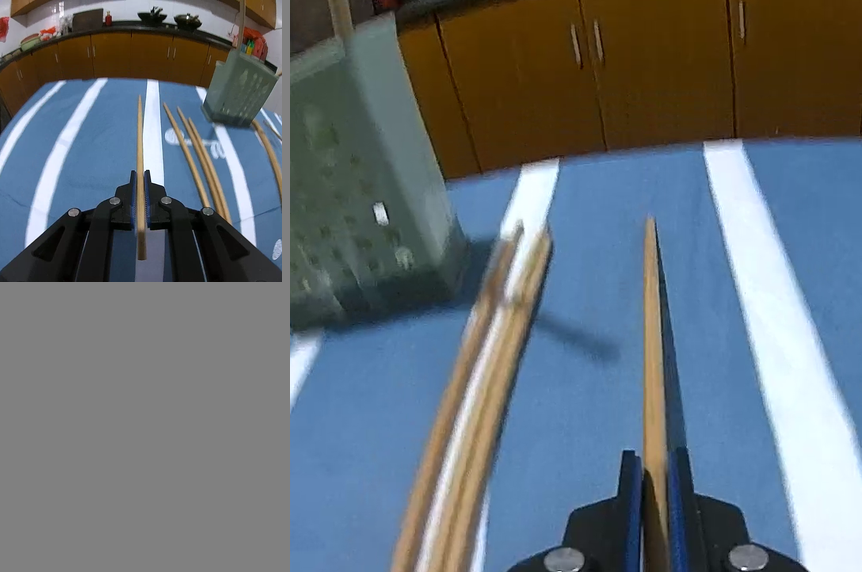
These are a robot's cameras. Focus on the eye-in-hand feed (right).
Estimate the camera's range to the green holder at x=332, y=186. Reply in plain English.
Close to 0.209 m.
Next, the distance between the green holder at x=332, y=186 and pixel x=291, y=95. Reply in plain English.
It comes to 0.051 m.
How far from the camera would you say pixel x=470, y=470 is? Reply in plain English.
Estimated at 0.168 m.
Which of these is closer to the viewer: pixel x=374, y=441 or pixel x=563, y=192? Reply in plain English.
The closer one is pixel x=374, y=441.
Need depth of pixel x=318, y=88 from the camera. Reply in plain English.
Maybe 0.174 m.
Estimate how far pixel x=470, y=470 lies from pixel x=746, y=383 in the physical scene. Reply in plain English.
~0.109 m
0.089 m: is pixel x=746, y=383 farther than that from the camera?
Yes
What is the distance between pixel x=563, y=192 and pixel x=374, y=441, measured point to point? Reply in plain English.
I get 0.196 m.
